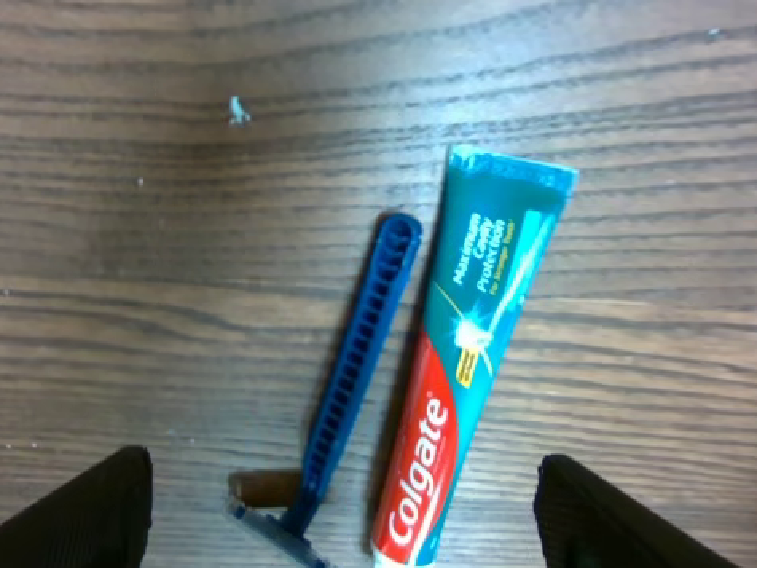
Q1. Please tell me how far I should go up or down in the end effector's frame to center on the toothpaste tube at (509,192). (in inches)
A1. You'd move 1.3 in up.

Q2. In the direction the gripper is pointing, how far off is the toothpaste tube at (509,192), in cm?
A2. About 6.9 cm.

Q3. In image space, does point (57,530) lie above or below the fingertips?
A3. In the camera image, point (57,530) is below the fingertips.

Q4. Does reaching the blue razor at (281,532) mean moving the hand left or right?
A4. left

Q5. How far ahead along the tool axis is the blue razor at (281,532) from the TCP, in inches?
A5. Roughly 1.8 in ahead of the tips.

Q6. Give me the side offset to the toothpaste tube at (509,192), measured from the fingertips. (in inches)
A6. I'd say 1.8 in right.

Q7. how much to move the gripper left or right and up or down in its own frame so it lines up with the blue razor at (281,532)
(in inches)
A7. The gripper should go 0.9 in left and 2.9 in down.

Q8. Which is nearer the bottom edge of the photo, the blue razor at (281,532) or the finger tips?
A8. The blue razor at (281,532) is nearer the bottom of the photo than the finger tips.

